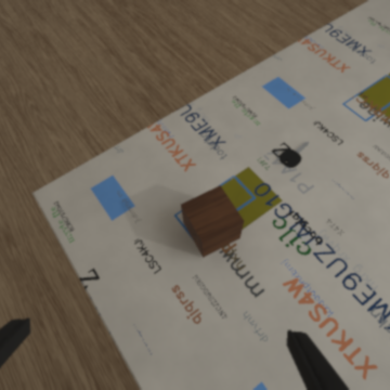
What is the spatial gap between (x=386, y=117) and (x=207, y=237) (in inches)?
12.53

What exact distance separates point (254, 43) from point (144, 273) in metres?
1.590

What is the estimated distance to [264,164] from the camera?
1.434 feet

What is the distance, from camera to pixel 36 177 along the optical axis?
1.337 m

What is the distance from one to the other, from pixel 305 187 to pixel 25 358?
1027 mm

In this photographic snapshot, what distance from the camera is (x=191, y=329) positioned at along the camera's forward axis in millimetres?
343

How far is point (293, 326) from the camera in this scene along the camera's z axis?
0.341 meters

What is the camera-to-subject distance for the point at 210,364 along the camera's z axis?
32.7cm

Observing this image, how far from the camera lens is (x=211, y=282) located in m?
0.365

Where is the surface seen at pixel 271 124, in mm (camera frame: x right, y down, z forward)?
(106, -99, 469)

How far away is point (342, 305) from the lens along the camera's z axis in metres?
0.350

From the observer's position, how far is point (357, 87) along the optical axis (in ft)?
1.628

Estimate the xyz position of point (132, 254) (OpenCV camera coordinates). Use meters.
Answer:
(-0.072, 0.069, 0.383)

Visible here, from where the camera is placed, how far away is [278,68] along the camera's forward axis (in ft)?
1.708

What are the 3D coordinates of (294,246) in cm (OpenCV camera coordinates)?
(11.2, 5.8, 38.2)
